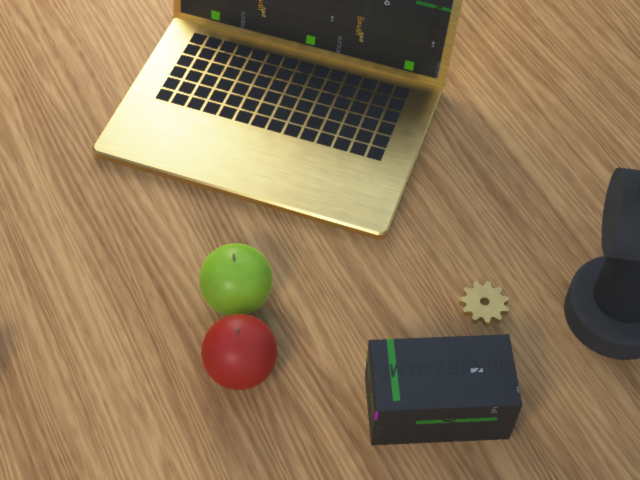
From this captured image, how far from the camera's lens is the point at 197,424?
3.108ft

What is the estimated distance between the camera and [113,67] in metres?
1.207

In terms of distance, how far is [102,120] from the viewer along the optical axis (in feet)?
3.802

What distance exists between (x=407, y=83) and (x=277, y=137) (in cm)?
16.7

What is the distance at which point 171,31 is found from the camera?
122.6cm

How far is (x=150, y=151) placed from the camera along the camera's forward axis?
1.118m

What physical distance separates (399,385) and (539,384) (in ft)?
0.522

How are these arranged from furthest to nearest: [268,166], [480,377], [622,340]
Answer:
[268,166]
[622,340]
[480,377]

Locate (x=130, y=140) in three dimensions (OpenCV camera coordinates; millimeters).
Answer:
(-204, -107, 1127)

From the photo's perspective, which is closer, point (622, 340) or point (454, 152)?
point (622, 340)

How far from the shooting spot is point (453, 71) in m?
1.212

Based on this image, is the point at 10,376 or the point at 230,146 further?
the point at 230,146

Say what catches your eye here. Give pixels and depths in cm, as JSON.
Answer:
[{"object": "gear", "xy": [481, 310], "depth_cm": 101.4}, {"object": "box", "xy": [441, 389], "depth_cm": 89.5}]

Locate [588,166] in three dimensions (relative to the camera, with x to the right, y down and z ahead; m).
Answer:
(0.291, -0.080, 1.132)

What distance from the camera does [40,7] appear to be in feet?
4.144

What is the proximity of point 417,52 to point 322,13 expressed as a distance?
116mm

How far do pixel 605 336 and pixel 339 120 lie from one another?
1.224 feet

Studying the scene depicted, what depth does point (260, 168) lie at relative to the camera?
1107 mm
